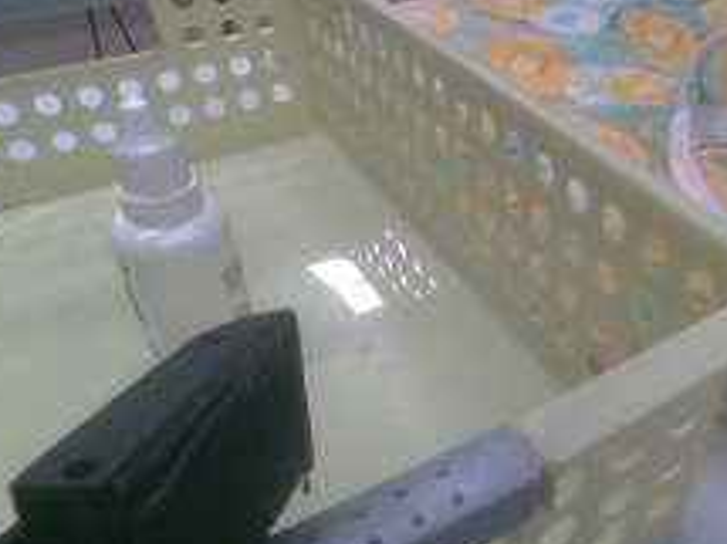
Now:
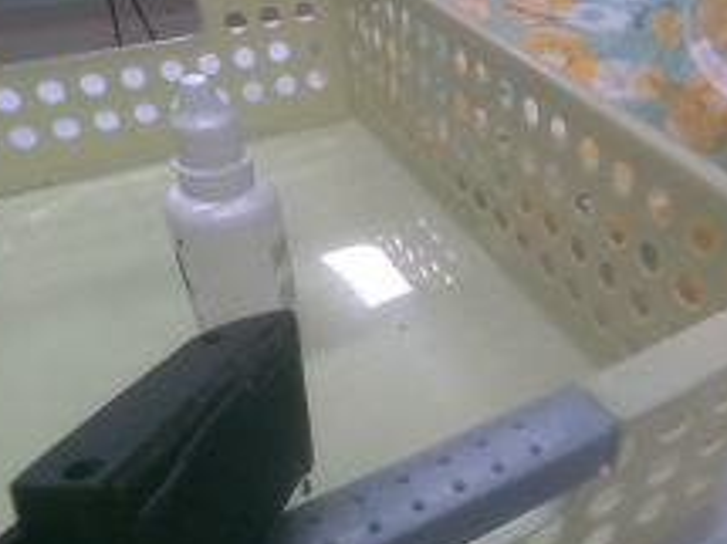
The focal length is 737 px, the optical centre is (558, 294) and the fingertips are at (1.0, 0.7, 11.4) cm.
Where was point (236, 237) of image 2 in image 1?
[184, 263]
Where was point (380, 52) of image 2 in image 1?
[342, 65]
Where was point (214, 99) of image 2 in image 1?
[162, 122]
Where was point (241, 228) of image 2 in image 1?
[189, 253]
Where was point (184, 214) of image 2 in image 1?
[129, 242]
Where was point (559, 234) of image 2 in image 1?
[520, 251]
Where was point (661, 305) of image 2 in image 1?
[620, 325]
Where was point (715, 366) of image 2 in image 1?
[654, 401]
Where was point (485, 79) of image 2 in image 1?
[442, 93]
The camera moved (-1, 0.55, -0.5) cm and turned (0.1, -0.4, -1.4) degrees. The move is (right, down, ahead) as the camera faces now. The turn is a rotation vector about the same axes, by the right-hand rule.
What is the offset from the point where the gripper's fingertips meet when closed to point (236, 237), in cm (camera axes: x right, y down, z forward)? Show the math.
Match in image 1: (184, 263)
Lens distortion: small
With the camera's turn undone = (184, 263) rotated by (-0.1, 0.4, 1.4) degrees = (191, 255)
Shift in x = 191 - 236 = -45 px
Pixels from centre = 191 - 558 = -367 px
Depth = (focal length * move right - pixels from centre * move ahead) / shift = (737 * (-1) - (-367) * (-0.5)) / (-45) = (-737 - 183.5) / (-45) = -920.5 / (-45) = 20.5 cm
Right of the camera = (x - centre x) * depth / focal length = (236 - 558) * 20.5 / 737 = -9.0 cm
Down from the camera = (y - centre y) * depth / focal length = (237 - 294) * 20.5 / 737 = -1.6 cm
From the fingertips = (right, down, depth) - fingertips = (-9.0, -1.6, 20.5) - (1.0, 0.7, 11.4) = (-10.0, -2.3, 9.1) cm
Between the fingers? no
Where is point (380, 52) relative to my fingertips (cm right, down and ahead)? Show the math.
Match in image 1: (342, 65)
Lens distortion: small
With the camera's turn undone = (342, 65) rotated by (-0.1, 0.4, 1.4) degrees = (353, 62)
Shift in x = 353 - 380 = -27 px
Pixels from centre = 353 - 558 = -205 px
Depth = (focal length * move right - pixels from centre * move ahead) / shift = (737 * (-1) - (-205) * (-0.5)) / (-27) = (-737 - 102.5) / (-27) = -839.5 / (-27) = 31.1 cm
Right of the camera = (x - centre x) * depth / focal length = (380 - 558) * 31.1 / 737 = -7.5 cm
Down from the camera = (y - centre y) * depth / focal length = (52 - 294) * 31.1 / 737 = -10.2 cm
From the fingertips = (right, down, depth) - fingertips = (-7.5, -10.2, 31.1) - (1.0, 0.7, 11.4) = (-8.5, -10.9, 19.7) cm
Between the fingers? no
